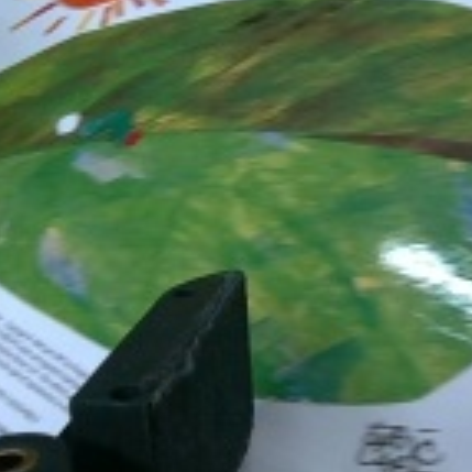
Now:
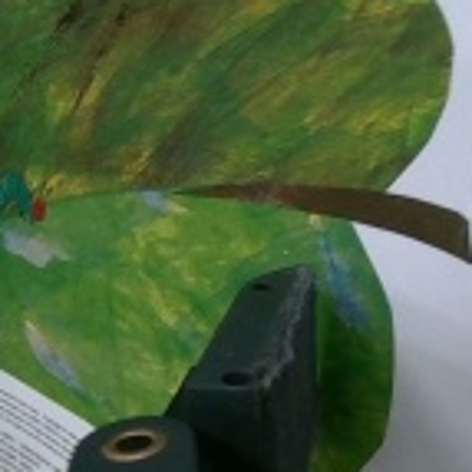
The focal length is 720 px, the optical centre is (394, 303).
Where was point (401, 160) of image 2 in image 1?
moved
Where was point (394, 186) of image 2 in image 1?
moved
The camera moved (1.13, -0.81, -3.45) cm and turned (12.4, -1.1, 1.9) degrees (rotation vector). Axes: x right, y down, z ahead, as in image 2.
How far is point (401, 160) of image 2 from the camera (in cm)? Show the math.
In image 1: it moved, so can't triangulate
Estimated depth ≈ 9.2 cm
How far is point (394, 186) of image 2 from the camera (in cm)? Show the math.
In image 1: it moved, so can't triangulate
Estimated depth ≈ 9.3 cm
